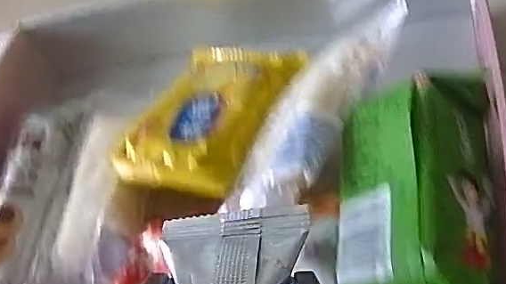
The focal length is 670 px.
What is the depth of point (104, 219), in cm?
27.5
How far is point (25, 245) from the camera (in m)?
0.280
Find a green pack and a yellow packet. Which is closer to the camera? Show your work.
Green pack: pixel (413, 231), depth: about 19.2 cm
Yellow packet: pixel (196, 134), depth: about 27.6 cm
Compare the depths: 19.2 < 27.6
Closer: green pack
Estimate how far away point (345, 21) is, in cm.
32.7
